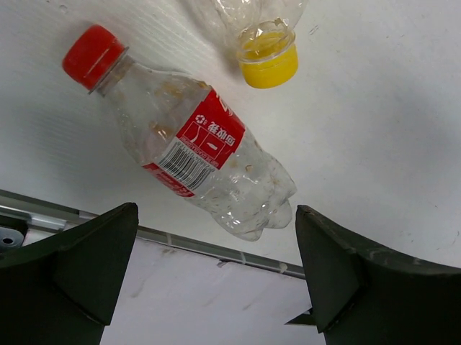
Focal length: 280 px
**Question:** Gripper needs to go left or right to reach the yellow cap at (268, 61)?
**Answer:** Right for the yellow cap at (268, 61).

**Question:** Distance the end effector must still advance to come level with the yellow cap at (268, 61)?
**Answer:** Close to 5.7 cm.

